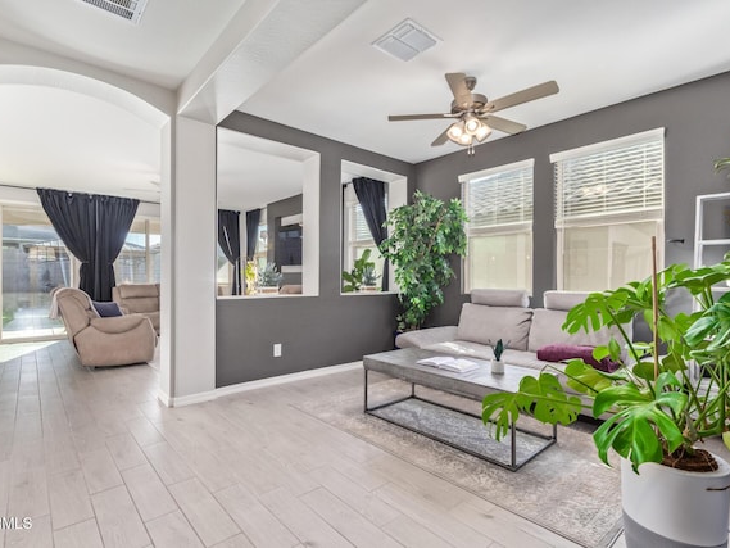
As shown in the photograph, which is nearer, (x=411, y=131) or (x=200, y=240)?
(x=200, y=240)

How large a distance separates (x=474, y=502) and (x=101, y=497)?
6.15 feet

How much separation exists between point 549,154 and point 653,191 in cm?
98

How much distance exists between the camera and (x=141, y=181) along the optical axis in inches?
246

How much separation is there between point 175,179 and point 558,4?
9.90ft

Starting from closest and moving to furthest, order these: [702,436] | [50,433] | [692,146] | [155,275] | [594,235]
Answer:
[702,436] → [50,433] → [692,146] → [594,235] → [155,275]

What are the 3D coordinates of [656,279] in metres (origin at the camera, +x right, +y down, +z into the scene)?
(0.75, 0.01, 1.03)

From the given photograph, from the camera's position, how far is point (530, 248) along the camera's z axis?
4.30 meters

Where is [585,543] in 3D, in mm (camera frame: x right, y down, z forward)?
(919, 1127, 1663)

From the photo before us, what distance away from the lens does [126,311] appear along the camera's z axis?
6.16m

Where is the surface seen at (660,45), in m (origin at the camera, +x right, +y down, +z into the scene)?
(1.97, -1.53, 2.69)

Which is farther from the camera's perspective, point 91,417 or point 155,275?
point 155,275

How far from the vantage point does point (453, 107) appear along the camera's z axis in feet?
9.50

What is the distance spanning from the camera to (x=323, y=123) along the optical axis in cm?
401

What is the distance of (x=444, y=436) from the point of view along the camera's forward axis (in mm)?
2701

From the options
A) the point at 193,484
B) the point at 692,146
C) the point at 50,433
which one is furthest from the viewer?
the point at 692,146

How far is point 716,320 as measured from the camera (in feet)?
3.03

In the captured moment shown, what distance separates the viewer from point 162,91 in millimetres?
3227

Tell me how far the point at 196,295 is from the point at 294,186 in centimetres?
393

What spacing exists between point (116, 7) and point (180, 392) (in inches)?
111

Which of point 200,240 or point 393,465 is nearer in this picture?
point 393,465

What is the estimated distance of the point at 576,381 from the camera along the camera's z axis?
113cm

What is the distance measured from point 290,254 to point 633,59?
581cm
